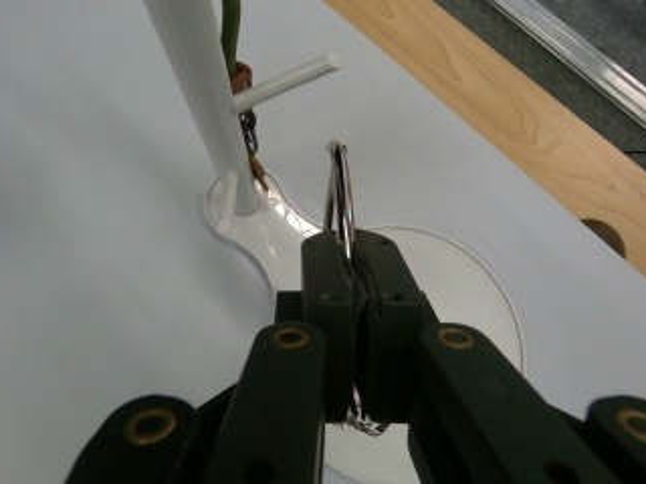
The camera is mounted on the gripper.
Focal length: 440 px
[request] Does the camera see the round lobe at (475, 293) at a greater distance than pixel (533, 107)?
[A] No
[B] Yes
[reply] A
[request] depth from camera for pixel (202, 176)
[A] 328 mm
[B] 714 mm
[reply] A
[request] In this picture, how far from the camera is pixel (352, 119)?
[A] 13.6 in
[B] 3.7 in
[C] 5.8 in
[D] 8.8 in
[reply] A
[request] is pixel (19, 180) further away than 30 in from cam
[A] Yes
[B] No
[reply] B
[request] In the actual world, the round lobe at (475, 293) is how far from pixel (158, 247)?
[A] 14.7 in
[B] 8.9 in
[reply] B
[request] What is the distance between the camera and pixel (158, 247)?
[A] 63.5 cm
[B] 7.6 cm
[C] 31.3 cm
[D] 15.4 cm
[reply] C
